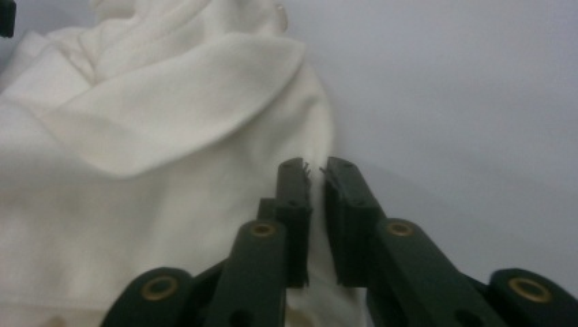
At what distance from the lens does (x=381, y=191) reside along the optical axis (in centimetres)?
11.0

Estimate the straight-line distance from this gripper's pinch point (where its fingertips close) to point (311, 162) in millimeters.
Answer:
10

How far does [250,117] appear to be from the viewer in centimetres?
12.4

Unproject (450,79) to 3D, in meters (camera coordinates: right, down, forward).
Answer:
(0.069, -0.036, 0.126)

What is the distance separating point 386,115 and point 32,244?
0.144 metres

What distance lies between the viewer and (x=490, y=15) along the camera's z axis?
14.2 cm

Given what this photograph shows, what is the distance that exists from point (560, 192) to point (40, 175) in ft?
0.640

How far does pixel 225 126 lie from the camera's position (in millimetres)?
124

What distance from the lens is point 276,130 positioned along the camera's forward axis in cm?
12.6

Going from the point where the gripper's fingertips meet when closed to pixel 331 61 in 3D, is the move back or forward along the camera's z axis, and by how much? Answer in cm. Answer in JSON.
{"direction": "forward", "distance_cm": 2.4}

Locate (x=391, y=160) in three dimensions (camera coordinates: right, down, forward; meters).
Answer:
(0.040, -0.002, 0.114)

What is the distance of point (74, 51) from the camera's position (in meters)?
0.174

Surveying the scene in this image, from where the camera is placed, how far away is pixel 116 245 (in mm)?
109

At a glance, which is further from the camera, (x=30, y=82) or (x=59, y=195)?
(x=30, y=82)

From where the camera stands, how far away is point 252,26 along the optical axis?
14.8 cm

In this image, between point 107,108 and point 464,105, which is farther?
point 107,108

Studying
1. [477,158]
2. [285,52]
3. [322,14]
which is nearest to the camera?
[477,158]

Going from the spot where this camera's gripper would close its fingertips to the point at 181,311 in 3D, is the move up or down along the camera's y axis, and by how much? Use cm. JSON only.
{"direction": "down", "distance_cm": 1.7}

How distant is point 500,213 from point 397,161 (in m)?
0.038

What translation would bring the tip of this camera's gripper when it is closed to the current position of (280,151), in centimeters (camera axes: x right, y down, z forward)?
(-1.2, -1.4, 1.3)

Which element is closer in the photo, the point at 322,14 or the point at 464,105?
the point at 464,105

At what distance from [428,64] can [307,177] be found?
8.2cm

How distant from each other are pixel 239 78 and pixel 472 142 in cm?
9.6

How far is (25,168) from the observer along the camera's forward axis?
0.394 feet

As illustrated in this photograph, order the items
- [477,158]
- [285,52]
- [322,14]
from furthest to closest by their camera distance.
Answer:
1. [322,14]
2. [285,52]
3. [477,158]

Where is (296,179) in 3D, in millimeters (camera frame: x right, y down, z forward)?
(3, 4, 91)

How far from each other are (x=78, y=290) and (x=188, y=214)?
43 millimetres
